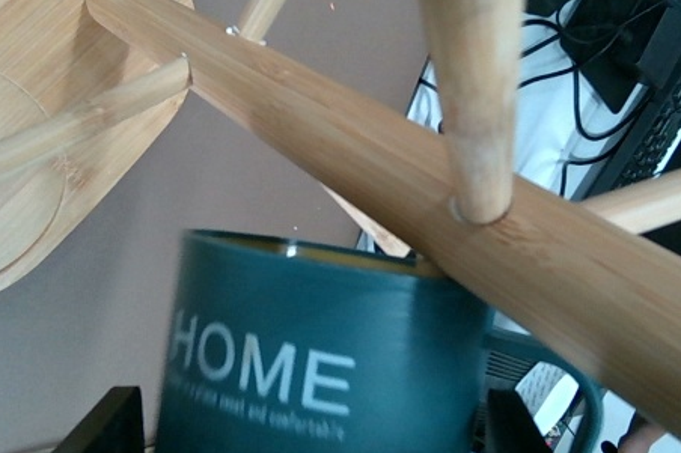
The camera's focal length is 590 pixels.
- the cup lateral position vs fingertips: Right by 0.5 centimeters
